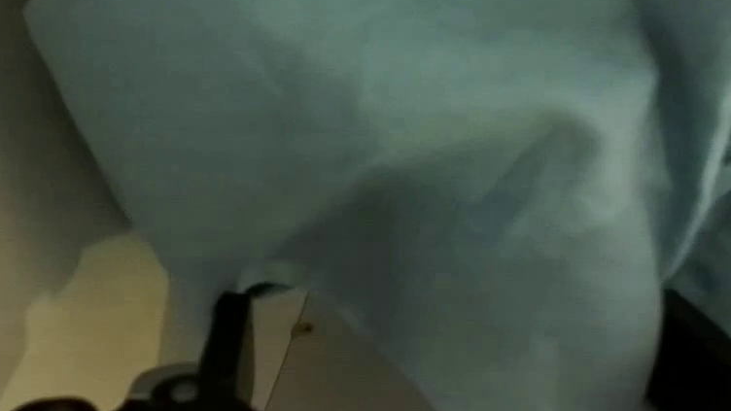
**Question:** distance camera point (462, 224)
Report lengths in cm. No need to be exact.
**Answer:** Looks like 13 centimetres.

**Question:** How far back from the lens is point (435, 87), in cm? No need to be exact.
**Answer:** 12 centimetres from the camera.

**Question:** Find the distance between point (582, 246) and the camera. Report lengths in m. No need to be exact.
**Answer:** About 0.12 metres from the camera.

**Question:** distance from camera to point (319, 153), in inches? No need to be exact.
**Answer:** Looks like 5 inches.

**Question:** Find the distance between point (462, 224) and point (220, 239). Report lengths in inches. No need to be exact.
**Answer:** roughly 2 inches

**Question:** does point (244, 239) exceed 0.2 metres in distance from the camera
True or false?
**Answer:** false

